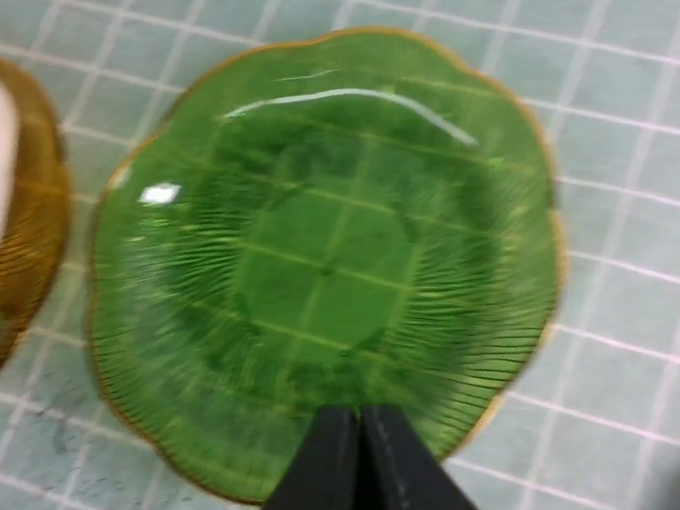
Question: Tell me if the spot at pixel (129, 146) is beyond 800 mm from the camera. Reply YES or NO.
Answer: NO

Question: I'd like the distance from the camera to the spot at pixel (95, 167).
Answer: roughly 459 mm

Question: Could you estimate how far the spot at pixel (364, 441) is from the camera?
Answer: roughly 100 mm

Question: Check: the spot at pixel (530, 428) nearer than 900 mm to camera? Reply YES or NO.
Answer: YES

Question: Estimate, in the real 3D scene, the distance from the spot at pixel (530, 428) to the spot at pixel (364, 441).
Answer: roughly 302 mm

